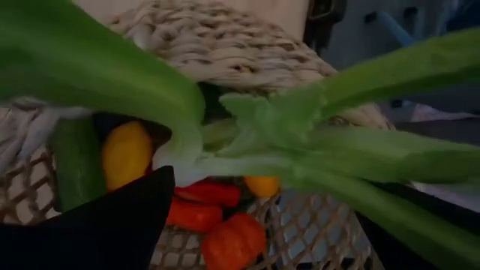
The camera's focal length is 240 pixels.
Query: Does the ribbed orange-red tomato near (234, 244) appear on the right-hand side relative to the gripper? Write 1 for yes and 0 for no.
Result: 0
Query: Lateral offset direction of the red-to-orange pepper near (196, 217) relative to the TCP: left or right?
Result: Easy: left.
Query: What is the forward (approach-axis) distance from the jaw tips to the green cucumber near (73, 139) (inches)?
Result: About 3.9 inches, forward only.
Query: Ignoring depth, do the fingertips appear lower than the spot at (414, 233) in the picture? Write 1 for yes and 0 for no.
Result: 0.
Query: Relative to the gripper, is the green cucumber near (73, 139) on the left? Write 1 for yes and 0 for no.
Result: 1
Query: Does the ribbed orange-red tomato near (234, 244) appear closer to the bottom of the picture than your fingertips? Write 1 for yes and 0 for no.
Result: 1.
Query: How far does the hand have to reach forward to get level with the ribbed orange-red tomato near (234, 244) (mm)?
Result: 134 millimeters from the fingertips.
